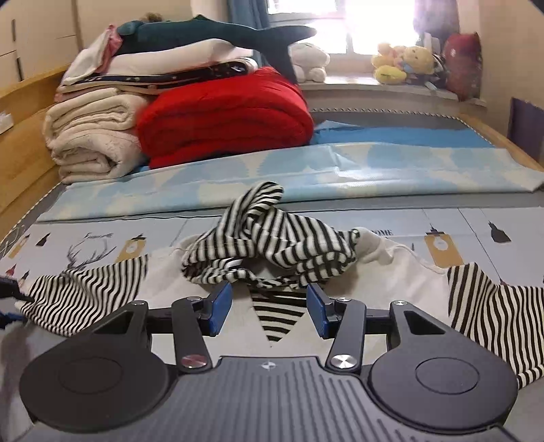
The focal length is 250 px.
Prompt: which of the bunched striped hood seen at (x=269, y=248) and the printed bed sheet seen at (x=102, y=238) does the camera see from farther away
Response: The printed bed sheet

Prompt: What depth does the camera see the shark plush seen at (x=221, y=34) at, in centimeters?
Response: 67.2 centimeters

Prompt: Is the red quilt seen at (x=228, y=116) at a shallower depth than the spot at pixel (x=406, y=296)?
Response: No

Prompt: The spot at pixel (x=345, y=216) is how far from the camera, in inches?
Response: 19.6 inches

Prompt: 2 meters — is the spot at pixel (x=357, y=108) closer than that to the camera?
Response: Yes

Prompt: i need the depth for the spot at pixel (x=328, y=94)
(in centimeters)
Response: 105.5 centimeters

